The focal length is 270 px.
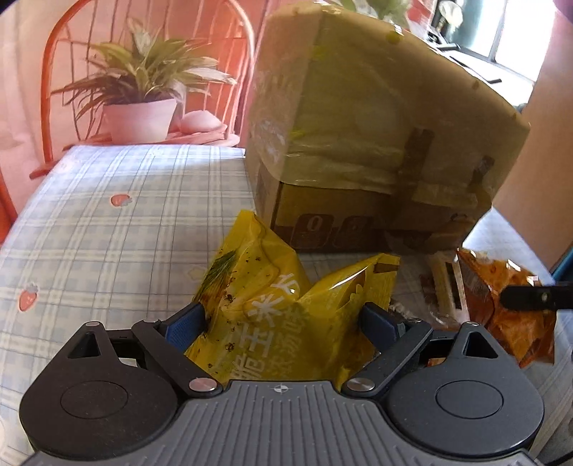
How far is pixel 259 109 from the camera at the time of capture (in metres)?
0.266

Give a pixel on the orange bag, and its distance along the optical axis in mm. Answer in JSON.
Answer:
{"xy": [509, 308], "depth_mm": 144}

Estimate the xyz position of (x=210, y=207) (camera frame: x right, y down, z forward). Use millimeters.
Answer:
(-83, -37, 295)

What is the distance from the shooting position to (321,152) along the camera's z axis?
0.186 m

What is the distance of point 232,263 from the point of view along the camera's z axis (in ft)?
0.453

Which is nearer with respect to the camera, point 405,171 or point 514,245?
point 405,171

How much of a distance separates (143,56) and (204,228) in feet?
1.144

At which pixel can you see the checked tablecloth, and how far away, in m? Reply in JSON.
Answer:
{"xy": [118, 229], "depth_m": 0.242}

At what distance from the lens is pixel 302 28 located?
0.139 m

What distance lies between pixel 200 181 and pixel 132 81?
0.842 feet

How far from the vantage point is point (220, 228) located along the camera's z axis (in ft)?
0.894

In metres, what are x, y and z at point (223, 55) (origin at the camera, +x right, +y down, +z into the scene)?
(-0.112, -0.345, 0.407)

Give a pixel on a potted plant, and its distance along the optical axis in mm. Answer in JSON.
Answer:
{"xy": [140, 108], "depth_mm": 395}

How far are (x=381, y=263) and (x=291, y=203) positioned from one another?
3.75 inches

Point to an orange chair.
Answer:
(54, 54)

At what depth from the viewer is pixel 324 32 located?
12.4 centimetres

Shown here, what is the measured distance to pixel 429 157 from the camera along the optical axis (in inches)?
7.95

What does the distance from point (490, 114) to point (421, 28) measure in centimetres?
63.4

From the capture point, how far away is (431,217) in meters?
0.257

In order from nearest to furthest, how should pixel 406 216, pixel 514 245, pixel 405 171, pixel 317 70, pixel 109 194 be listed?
pixel 317 70, pixel 405 171, pixel 406 216, pixel 109 194, pixel 514 245

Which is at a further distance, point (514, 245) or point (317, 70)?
point (514, 245)

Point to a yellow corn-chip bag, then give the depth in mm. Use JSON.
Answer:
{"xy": [283, 308], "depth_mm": 114}
